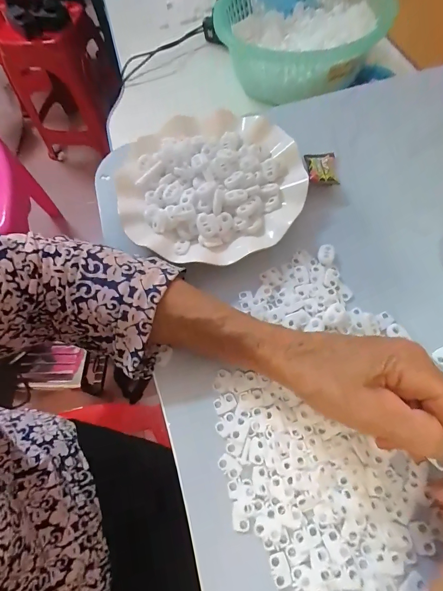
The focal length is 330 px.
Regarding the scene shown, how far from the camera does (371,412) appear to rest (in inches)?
7.00

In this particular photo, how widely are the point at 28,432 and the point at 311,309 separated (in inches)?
12.91

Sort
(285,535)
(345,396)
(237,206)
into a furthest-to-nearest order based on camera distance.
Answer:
(237,206) > (285,535) > (345,396)

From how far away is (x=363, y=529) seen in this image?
223 mm

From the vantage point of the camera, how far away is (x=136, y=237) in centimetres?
31.6

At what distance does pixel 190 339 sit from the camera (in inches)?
10.07

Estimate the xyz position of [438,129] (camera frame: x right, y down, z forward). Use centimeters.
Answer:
(23.6, -18.0, 36.0)

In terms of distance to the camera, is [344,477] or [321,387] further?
[344,477]

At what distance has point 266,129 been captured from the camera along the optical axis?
350 millimetres

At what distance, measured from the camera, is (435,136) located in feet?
1.171

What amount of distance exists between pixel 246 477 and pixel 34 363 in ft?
2.580

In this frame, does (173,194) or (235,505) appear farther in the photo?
(173,194)

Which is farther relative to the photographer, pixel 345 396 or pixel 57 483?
pixel 57 483

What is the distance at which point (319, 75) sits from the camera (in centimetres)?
44.7

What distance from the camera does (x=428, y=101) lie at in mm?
377

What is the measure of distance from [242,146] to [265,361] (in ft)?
0.788

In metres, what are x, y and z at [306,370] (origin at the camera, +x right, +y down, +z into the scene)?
(0.052, 0.046, 0.203)

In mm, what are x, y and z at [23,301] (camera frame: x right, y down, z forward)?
(-150, 5, 251)

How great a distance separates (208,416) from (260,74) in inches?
17.56

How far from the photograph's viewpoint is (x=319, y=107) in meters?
0.384

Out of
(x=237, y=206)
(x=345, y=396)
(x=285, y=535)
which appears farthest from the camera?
(x=237, y=206)

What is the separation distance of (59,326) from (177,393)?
11.7 centimetres

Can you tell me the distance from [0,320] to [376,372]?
25.5 centimetres
